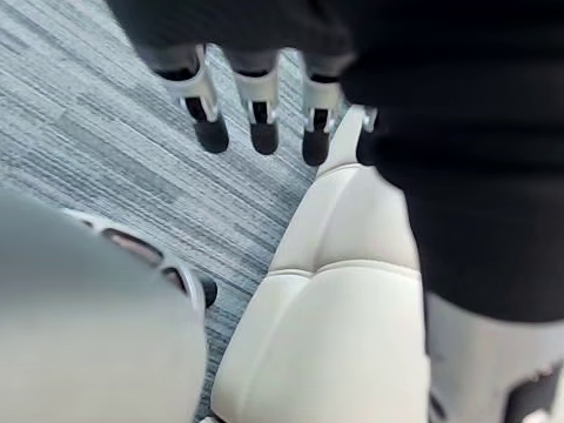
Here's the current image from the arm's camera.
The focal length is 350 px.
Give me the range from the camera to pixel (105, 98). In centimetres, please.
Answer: Pixel (105, 98) appears at a camera distance of 59.6 cm.
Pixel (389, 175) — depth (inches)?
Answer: In this image, the depth of pixel (389, 175) is roughly 2.4 in.
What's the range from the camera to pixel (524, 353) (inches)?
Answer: The estimated depth of pixel (524, 353) from the camera is 2.6 in.
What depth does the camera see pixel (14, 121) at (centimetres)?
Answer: The z-distance from the camera to pixel (14, 121) is 53.8 cm.
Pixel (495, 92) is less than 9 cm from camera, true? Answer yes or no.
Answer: Yes
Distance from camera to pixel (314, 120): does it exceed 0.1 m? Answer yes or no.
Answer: Yes
